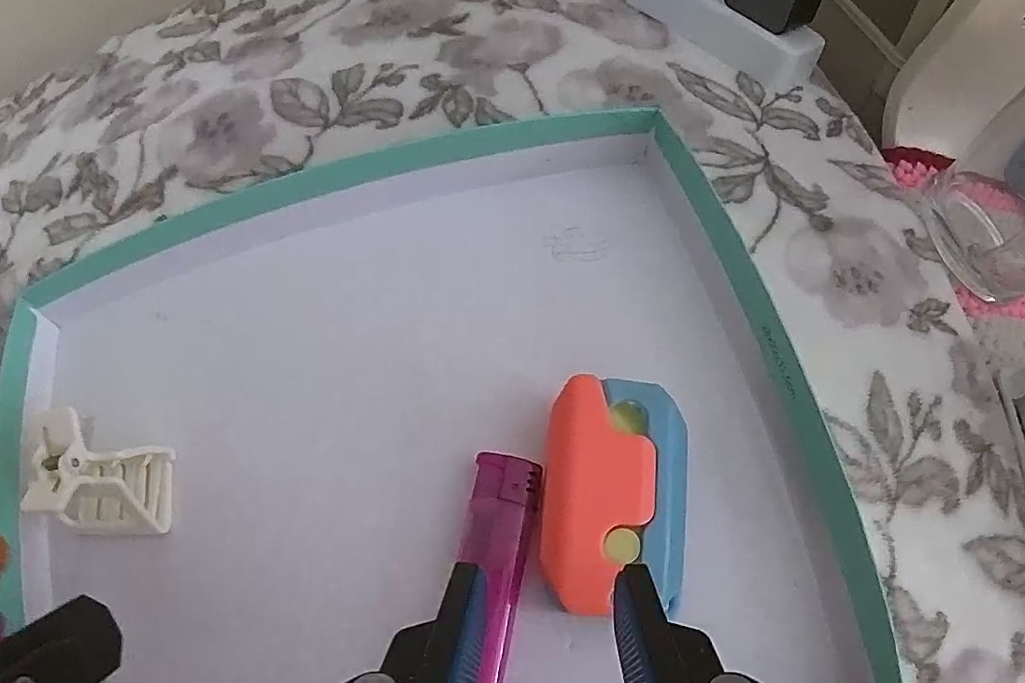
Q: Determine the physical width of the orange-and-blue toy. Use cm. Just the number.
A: 4.1
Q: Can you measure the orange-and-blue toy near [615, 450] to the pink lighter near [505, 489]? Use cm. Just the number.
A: 3.4
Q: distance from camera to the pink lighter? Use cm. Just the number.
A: 17.0
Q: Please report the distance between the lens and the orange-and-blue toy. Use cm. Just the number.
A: 16.3
